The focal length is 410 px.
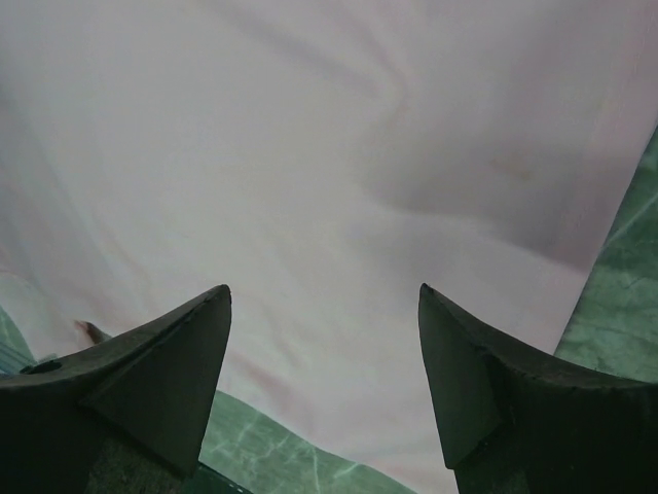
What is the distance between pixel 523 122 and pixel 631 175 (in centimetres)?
4.1

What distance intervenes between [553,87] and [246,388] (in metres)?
0.285

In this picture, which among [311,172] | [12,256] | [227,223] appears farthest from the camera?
[12,256]

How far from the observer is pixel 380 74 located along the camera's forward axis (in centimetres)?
16.3

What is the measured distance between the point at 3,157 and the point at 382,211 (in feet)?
1.070

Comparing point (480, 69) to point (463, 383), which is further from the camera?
point (480, 69)

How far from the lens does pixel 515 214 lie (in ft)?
0.537

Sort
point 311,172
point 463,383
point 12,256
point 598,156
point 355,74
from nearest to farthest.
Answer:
point 463,383
point 598,156
point 355,74
point 311,172
point 12,256

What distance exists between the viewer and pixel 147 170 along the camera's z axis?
9.92 inches

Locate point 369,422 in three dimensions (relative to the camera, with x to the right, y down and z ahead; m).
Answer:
(0.021, 0.118, 0.267)

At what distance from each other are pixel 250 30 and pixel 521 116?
12.1 centimetres

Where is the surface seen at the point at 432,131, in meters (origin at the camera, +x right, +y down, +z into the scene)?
(0.039, -0.046, 0.164)

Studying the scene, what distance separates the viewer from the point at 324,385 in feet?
0.887

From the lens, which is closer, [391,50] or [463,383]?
[463,383]

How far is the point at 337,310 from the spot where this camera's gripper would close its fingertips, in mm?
86

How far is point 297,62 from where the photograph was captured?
17.6cm

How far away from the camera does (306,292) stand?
23.8cm

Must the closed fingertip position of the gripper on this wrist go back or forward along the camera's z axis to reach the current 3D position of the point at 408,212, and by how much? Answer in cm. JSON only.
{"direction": "forward", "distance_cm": 3.6}

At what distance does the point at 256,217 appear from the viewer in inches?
9.00

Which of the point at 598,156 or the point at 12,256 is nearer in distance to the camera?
the point at 598,156

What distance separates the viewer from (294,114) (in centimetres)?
18.8

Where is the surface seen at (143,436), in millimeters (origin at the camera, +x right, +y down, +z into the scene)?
(-40, 40, 84)

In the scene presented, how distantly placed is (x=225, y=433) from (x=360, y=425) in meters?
0.161

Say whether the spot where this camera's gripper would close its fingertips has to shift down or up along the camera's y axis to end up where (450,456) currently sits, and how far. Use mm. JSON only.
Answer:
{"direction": "down", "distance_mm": 37}

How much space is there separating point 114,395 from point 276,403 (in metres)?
0.252

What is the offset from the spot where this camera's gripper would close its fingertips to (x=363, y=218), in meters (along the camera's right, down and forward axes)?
(0.018, -0.031, 0.048)

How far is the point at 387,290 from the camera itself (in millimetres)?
211
